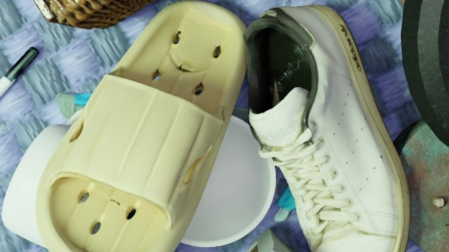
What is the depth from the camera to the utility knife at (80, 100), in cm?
74.8
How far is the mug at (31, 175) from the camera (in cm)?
70.7
